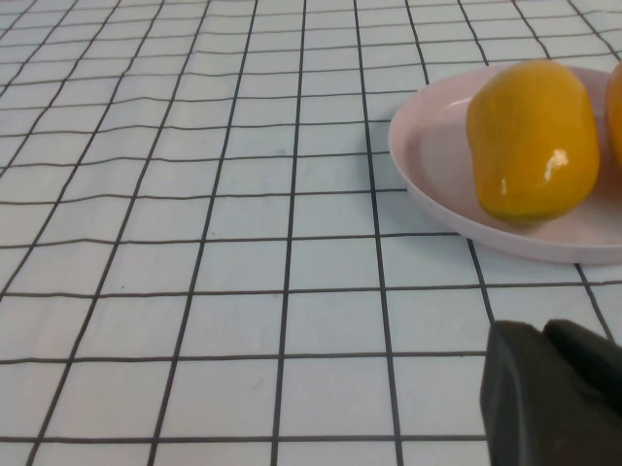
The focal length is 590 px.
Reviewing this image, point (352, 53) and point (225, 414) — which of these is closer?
point (225, 414)

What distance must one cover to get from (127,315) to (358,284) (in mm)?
116

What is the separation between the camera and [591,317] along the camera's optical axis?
0.899 feet

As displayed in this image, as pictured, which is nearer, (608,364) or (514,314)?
(608,364)

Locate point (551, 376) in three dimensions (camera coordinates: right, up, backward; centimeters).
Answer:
(3.6, -1.9, -8.8)

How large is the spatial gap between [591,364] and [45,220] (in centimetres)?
33.3

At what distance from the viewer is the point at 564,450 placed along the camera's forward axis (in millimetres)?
67

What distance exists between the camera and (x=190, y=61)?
50.7 cm

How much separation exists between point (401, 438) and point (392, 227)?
0.422ft

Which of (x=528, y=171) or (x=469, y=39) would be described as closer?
(x=528, y=171)

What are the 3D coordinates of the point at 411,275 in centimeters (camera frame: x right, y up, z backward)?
(5.3, -1.5, -30.2)

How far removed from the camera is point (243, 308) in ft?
0.961

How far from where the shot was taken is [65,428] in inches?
9.81

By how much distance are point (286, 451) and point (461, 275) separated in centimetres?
12.7

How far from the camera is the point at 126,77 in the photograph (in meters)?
0.493

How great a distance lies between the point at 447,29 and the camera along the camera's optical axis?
52.2 centimetres

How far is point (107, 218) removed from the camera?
1.157 feet

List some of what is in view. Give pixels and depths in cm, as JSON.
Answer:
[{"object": "pink plate", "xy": [438, 194], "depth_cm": 34.6}]
